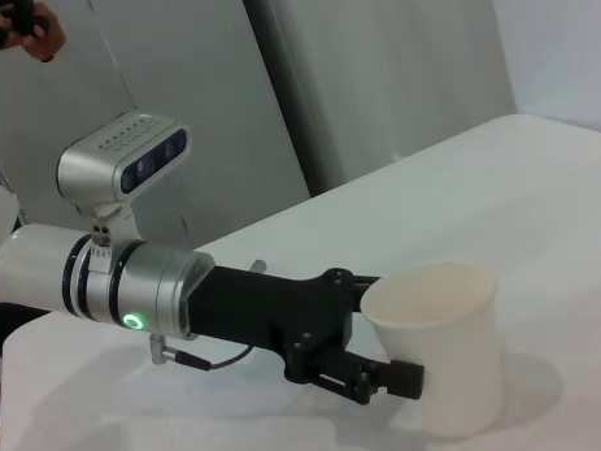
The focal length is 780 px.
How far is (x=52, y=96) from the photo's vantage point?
2.200 meters

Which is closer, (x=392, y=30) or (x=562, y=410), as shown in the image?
(x=562, y=410)

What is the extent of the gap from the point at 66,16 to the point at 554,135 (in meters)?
1.692

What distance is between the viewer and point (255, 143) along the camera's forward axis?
2.437m

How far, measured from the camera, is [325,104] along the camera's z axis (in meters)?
2.160

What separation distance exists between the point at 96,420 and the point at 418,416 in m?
0.247

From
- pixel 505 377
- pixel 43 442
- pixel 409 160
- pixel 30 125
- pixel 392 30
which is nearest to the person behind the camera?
pixel 505 377

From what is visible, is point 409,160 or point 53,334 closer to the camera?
point 53,334

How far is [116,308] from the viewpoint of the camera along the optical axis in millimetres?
483

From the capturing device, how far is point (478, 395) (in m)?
0.441

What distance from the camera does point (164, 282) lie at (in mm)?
475

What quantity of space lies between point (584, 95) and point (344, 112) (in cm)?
129.5

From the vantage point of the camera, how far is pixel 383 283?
1.559 feet

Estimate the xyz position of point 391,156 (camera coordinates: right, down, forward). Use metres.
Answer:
(0.217, -0.165, 1.878)

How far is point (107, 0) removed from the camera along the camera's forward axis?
2.170m

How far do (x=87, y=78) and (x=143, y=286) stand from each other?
1877 mm

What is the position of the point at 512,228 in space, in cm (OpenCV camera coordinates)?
(17.7, 0.2, 66.3)
